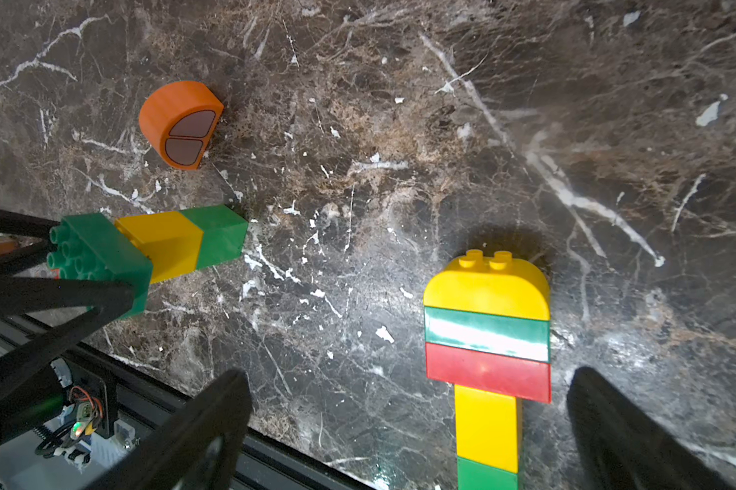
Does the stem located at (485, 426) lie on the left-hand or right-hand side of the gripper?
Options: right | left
right
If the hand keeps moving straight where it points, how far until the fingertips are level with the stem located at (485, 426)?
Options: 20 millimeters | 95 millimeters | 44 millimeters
44 millimeters
